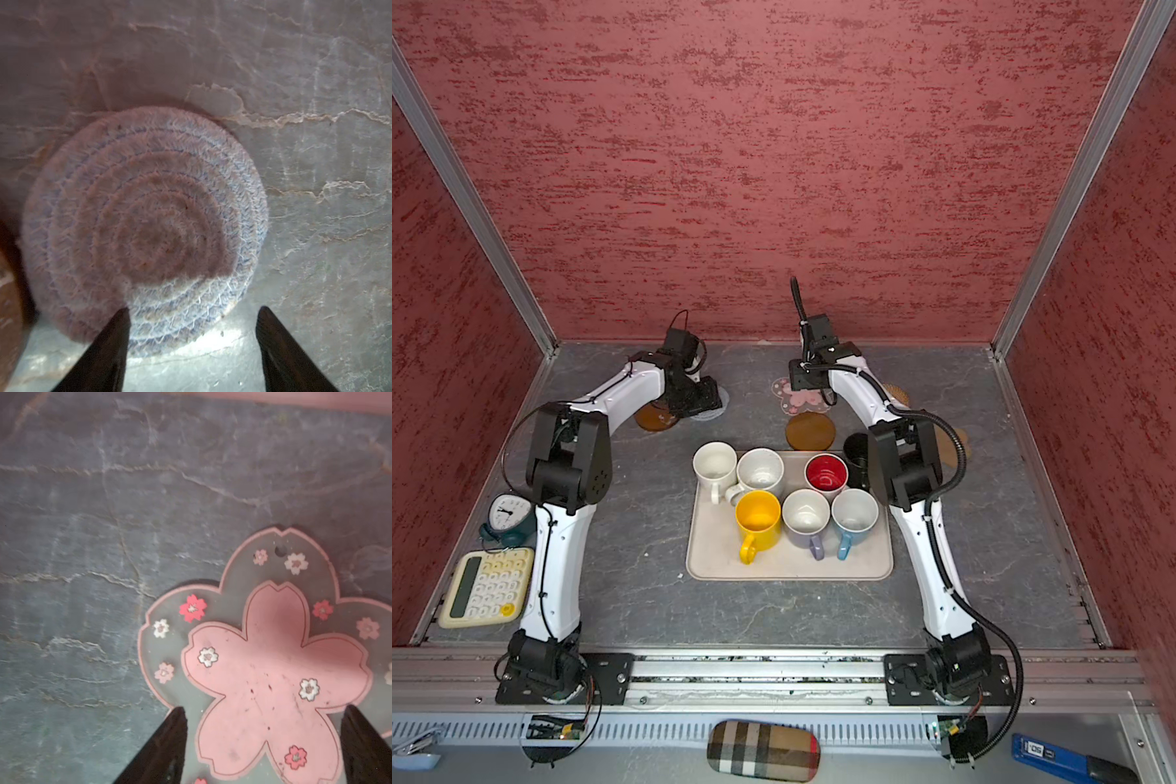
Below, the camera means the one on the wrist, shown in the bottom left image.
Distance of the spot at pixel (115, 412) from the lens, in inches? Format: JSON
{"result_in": 8}
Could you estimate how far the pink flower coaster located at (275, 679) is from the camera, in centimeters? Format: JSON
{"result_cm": 14}
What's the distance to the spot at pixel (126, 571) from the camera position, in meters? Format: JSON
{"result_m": 0.18}
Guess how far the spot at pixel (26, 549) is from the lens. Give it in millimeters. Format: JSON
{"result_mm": 205}
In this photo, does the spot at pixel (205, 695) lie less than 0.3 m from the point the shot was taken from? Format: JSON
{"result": true}
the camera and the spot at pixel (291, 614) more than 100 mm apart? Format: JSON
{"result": true}
